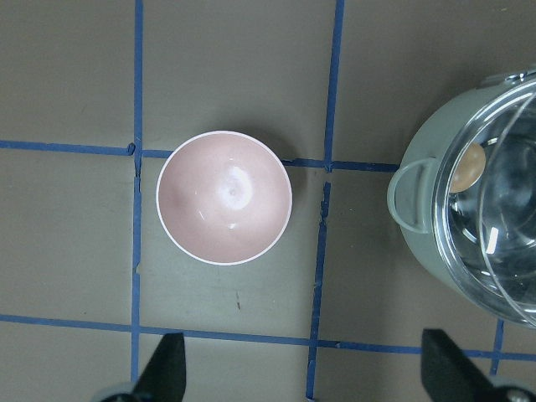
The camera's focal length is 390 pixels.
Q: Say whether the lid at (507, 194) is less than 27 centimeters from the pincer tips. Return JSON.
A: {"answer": false}
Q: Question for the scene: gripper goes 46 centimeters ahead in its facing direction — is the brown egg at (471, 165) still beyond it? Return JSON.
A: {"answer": false}
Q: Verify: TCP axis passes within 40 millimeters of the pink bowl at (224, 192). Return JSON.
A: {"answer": false}
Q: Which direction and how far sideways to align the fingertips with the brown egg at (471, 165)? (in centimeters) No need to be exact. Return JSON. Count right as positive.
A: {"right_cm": 20}
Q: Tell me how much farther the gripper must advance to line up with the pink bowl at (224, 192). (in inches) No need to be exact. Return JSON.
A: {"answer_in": 13}
